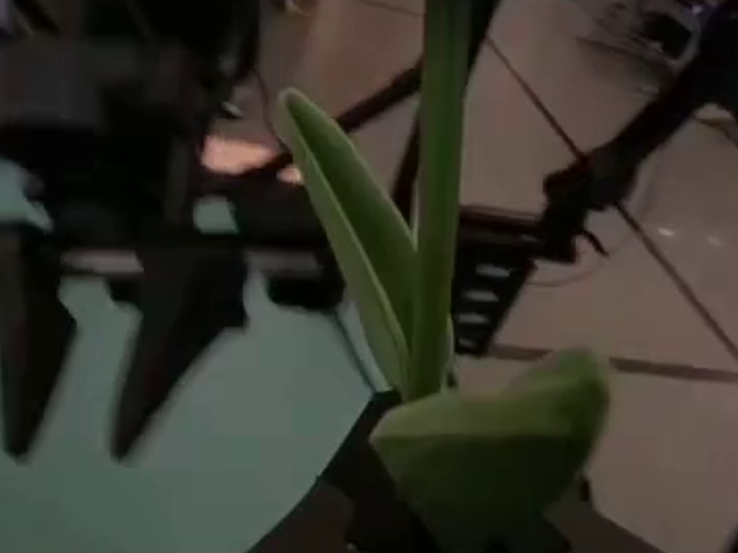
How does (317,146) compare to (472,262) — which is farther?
(472,262)

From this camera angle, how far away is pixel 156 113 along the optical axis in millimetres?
247

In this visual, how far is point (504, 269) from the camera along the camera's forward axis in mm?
969

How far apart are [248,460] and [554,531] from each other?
518 mm

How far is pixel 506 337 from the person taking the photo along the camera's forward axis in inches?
90.46

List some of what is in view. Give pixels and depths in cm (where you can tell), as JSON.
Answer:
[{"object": "green flower stem", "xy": [439, 183]}, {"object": "folded leaf", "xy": [495, 454], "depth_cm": 6.8}]

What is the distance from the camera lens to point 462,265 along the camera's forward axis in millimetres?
952

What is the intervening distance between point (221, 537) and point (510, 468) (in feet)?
1.551

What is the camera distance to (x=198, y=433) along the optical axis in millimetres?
557

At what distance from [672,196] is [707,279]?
0.826 m

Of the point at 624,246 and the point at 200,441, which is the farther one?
the point at 624,246

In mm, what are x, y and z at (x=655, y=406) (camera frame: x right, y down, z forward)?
(982, 446, 2283)

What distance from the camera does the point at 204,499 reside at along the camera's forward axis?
50.9cm

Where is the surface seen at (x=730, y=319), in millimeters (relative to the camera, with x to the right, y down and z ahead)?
(1568, 186, 2909)

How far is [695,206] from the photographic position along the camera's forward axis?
380.6 cm

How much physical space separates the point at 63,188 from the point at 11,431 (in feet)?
0.300

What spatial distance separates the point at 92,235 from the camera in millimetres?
261
